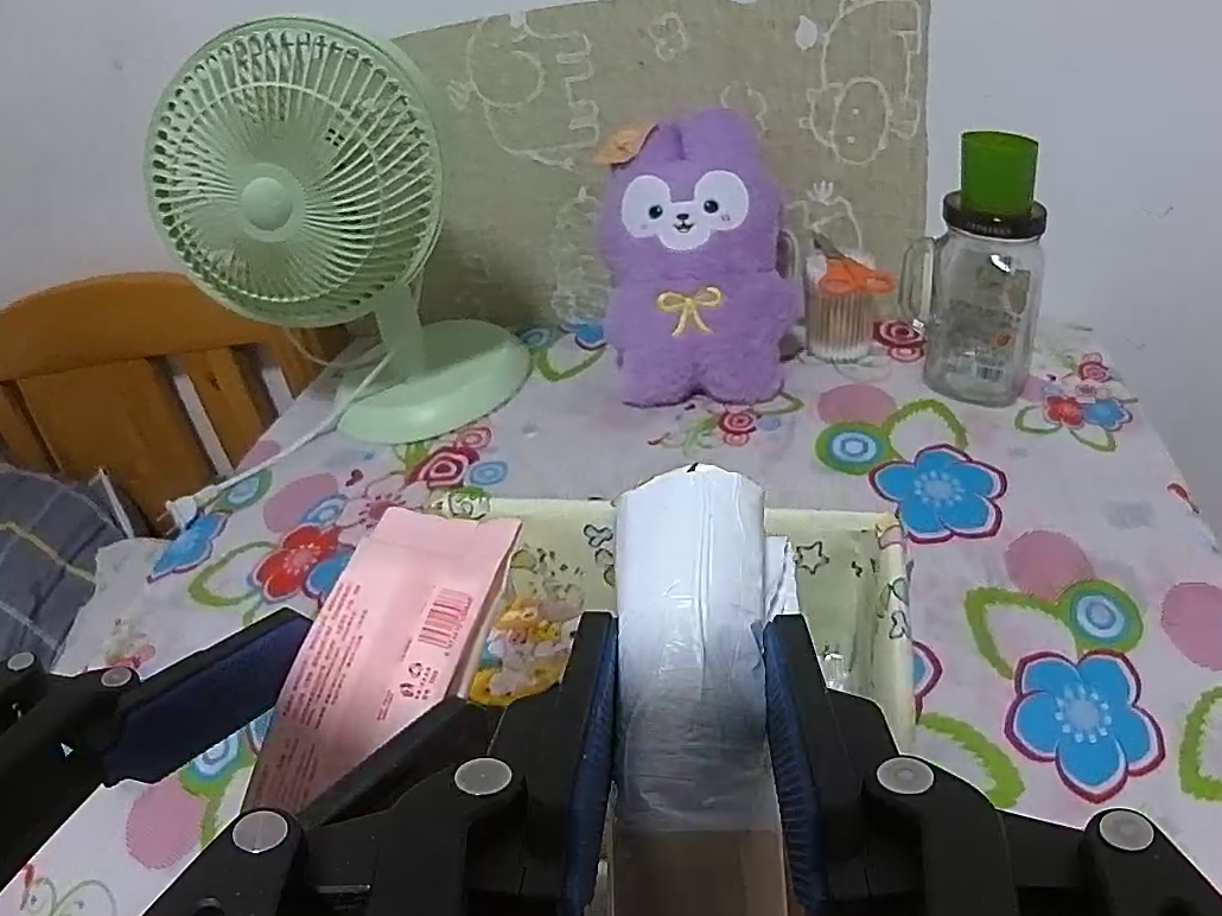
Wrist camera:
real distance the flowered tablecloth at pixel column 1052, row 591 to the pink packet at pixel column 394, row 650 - 33.4 cm
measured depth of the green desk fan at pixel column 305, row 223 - 38.1 cm
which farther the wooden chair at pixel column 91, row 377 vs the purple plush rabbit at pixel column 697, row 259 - the wooden chair
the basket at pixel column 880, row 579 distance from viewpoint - 25.3 cm
